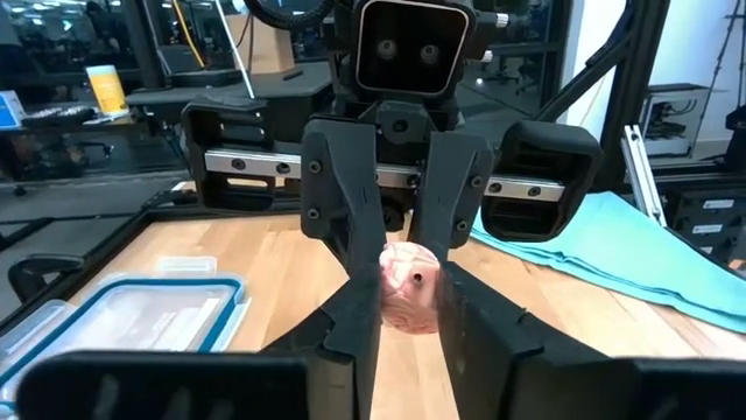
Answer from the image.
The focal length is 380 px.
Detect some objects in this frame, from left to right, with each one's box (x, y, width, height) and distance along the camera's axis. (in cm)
- clear plastic container: [0, 278, 246, 129], 38.8 cm
- yellow canister: [86, 65, 42, 52], 170.9 cm
- cardboard box: [226, 15, 69, 60], 107.6 cm
- blue cloth: [472, 192, 274, 140], 45.2 cm

